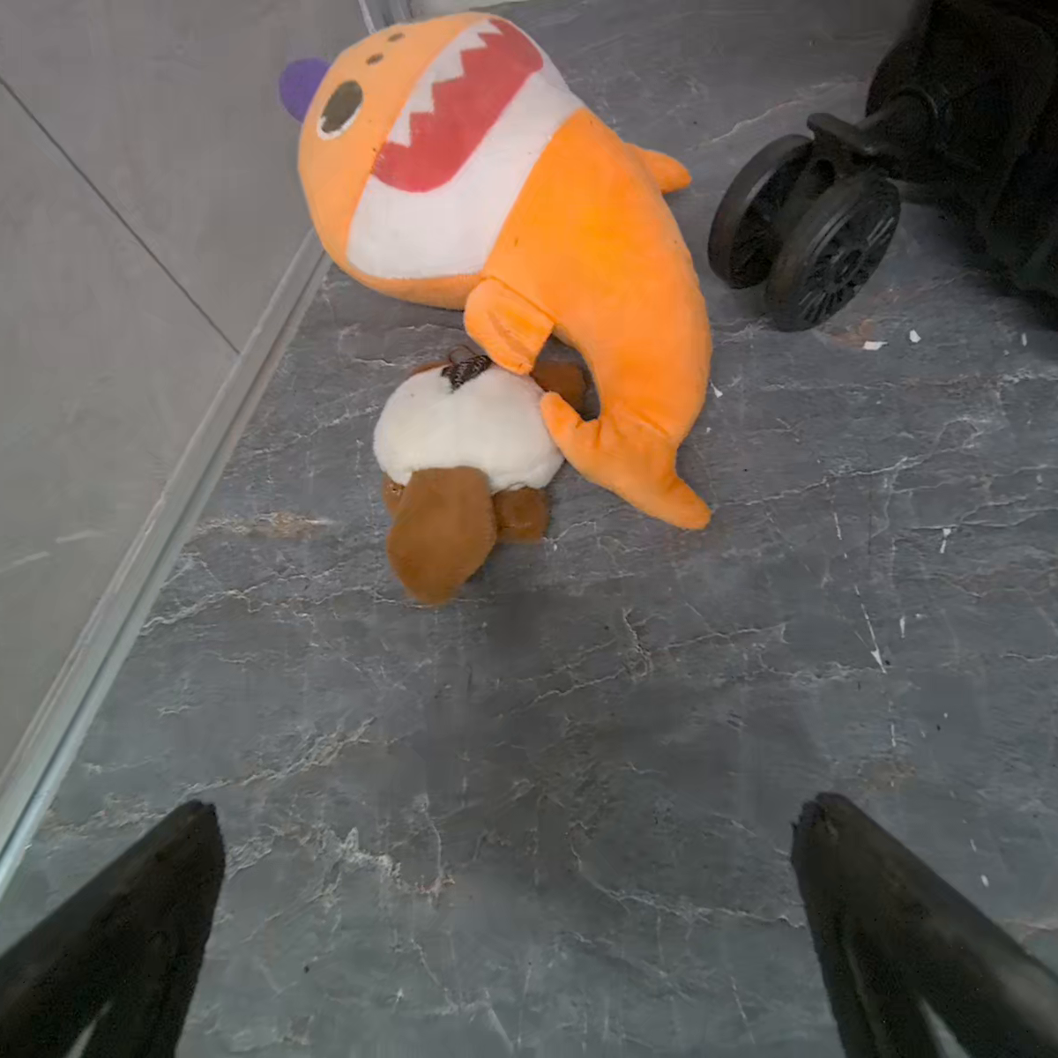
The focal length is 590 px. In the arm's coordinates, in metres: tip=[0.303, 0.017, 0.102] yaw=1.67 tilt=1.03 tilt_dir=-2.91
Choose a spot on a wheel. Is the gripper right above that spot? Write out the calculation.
Wheel: pixel (838, 240)
Going straight down, the gripper lands at: (580, 869)
Gap right in the picture ~ 0.105 m
Gap up in the picture ~ 0.171 m
Picture right, in the arm's axes = (cos(yaw), sin(yaw)) = (cos(1.67), sin(1.67)) = (-0.099, 0.995)
Picture up, in the arm's axes = (-sin(yaw), cos(yaw)) = (-0.995, -0.099)
Move = gap right * picture right + gap up * picture up = 0.105 * (-0.099, 0.995) + 0.171 * (-0.995, -0.099) = (-0.181, 0.088) m
Target = tip + move = (0.303, 0.017) + (-0.181, 0.088) = (0.122, 0.105) m
Length of the move = sqrt((-0.181)**2 + 0.088**2) = 0.201 m
Lined up (within 0.02 m)? 0.201 >= 0.02, so no
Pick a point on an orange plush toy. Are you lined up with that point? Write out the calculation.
Orange plush toy: pixel (485, 204)
Going straight down, the gripper lands at: (580, 869)
Gap right in the picture ~ -0.012 m
Gap up in the picture ~ 0.193 m
Picture right, in the arm's axes = (cos(yaw), sin(yaw)) = (cos(1.67), sin(1.67)) = (-0.099, 0.995)
Picture up, in the arm's axes = (-sin(yaw), cos(yaw)) = (-0.995, -0.099)
Move = gap right * picture right + gap up * picture up = -0.012 * (-0.099, 0.995) + 0.193 * (-0.995, -0.099) = (-0.191, -0.031) m
Target = tip + move = (0.303, 0.017) + (-0.191, -0.031) = (0.112, -0.014) m
Length of the move = sqrt((-0.191)**2 + (-0.031)**2) = 0.193 m
Lined up (within 0.02 m)? 0.193 >= 0.02, so no
